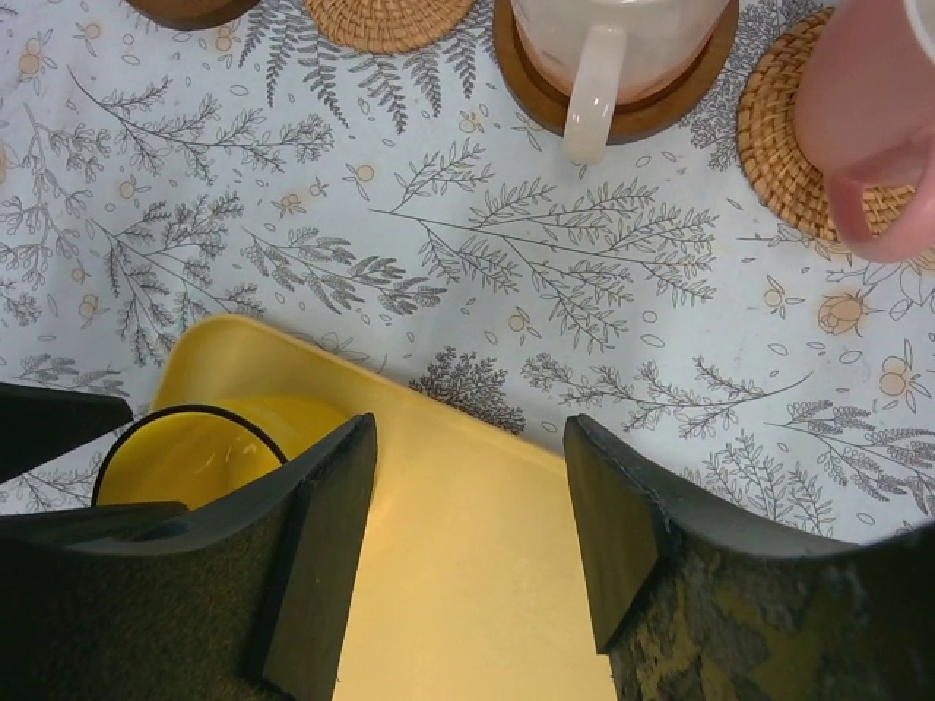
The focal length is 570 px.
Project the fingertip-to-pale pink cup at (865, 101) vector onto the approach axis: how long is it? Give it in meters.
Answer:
0.098
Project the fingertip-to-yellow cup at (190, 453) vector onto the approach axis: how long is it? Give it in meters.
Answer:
0.046
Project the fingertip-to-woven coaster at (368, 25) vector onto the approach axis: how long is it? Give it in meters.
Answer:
0.222
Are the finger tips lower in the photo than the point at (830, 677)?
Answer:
no
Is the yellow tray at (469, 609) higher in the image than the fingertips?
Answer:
no
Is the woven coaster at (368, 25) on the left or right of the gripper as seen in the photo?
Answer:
left
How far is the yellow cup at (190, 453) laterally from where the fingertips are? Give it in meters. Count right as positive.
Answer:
-0.123
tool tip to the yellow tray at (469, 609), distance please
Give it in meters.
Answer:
0.166
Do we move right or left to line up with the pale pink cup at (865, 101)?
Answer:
right
